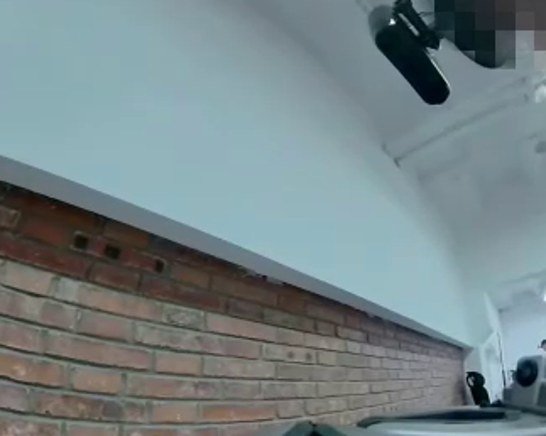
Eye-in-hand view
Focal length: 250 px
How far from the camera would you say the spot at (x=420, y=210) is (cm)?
About 216.4 centimetres from the camera.
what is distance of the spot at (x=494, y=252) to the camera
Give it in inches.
Roughly 104.9 inches.
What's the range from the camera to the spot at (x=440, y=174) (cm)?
About 267.0 centimetres from the camera.
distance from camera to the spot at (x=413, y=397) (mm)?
That's 1126 millimetres.
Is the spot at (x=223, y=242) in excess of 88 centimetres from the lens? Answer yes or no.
no
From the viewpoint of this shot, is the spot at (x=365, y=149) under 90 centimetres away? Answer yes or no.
no
